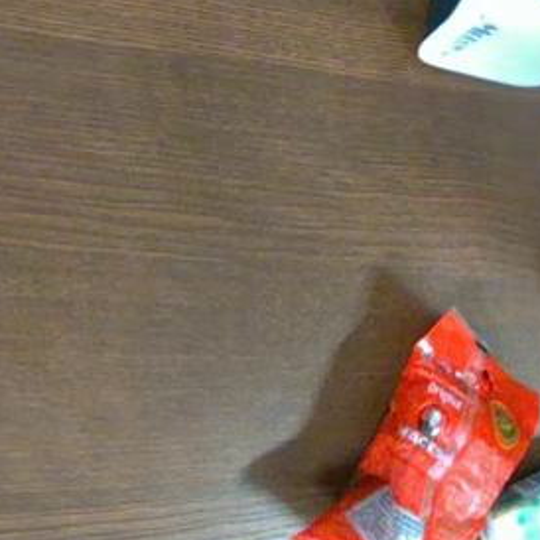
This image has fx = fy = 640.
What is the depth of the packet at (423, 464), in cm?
36.0
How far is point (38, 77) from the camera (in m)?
0.316
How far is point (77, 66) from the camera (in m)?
0.320
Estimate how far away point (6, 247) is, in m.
0.321
